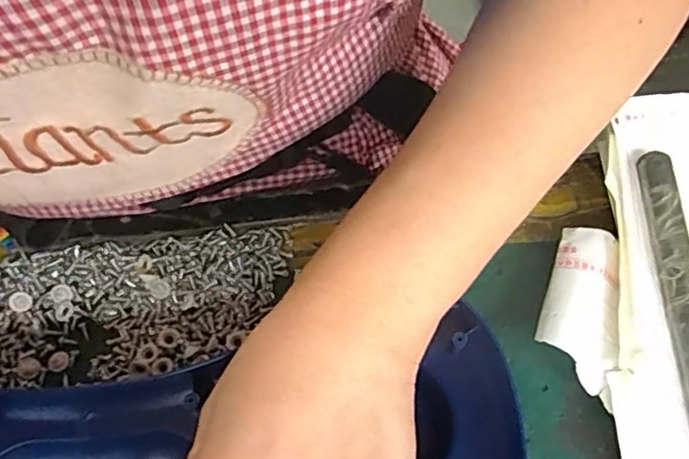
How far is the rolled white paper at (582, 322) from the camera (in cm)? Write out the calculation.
Edge pixels: (589, 228), (589, 395)
Physical size ≈ 7.8 cm
Size in pixels = 395 - 228 = 167 px
Focal length ≈ 590 px
Depth = focal length * physical size / size in pixels = 590 * 7.8 / 167 = 27.6 cm
